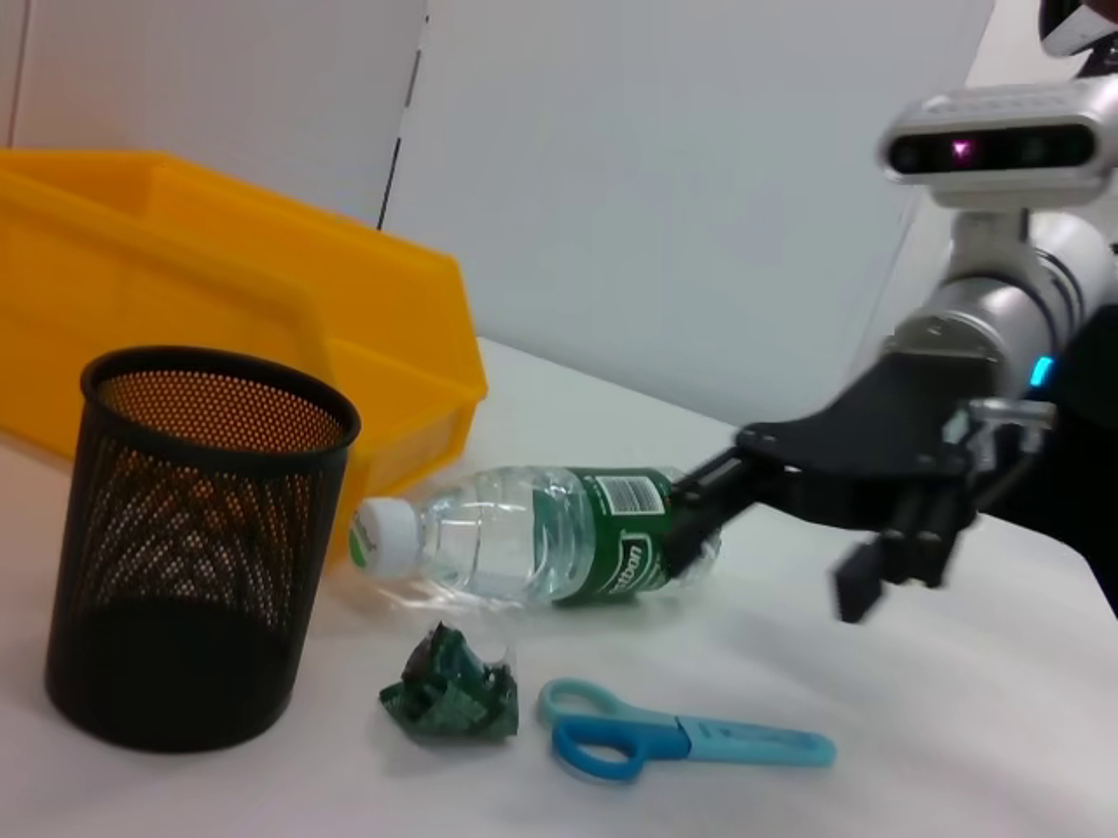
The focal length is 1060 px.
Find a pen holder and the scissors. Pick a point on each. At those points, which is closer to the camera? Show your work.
Pen holder: pixel (194, 542), depth ≈ 30.8 cm
Scissors: pixel (680, 742), depth ≈ 39.6 cm
Comparison: 30.8 < 39.6
Closer: pen holder
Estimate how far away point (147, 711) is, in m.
0.322
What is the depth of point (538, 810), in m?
0.353
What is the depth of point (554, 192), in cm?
85.6
